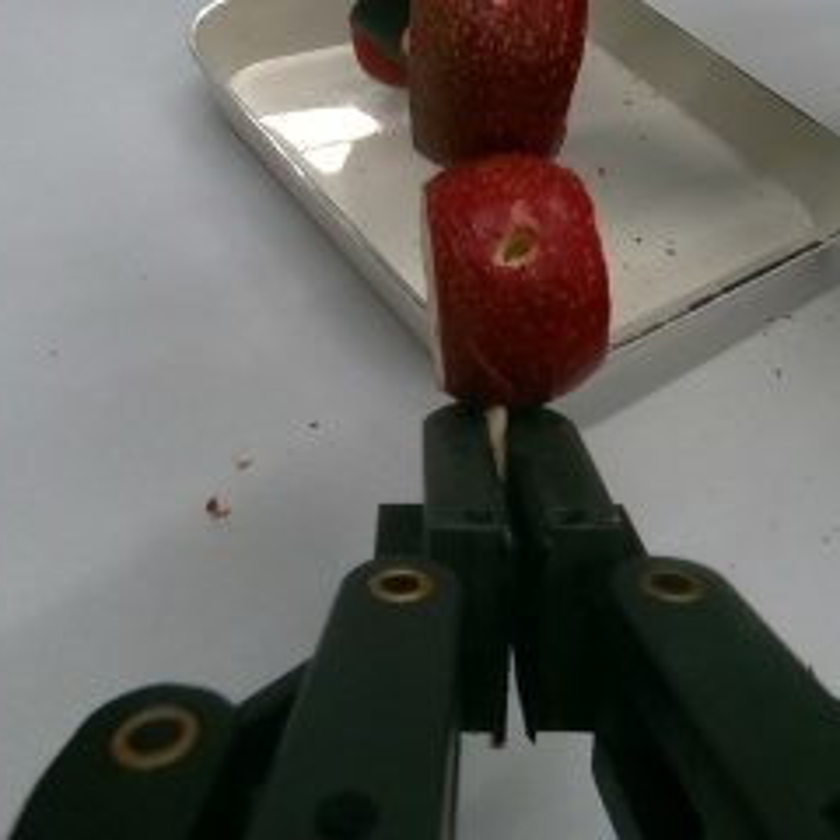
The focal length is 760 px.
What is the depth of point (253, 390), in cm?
15.4
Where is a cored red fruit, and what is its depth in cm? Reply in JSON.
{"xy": [512, 250], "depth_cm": 8.7}
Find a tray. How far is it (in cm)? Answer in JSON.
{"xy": [729, 187], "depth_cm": 22.1}
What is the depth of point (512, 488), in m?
0.09
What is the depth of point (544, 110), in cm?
9.5
